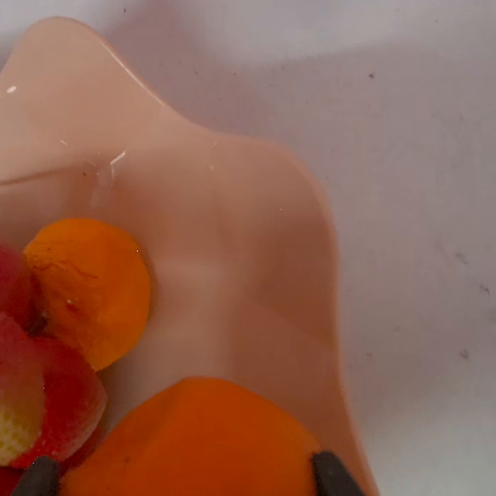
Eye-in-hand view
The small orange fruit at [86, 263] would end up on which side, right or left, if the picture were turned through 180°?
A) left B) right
B) right
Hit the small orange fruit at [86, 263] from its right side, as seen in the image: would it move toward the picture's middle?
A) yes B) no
B) no
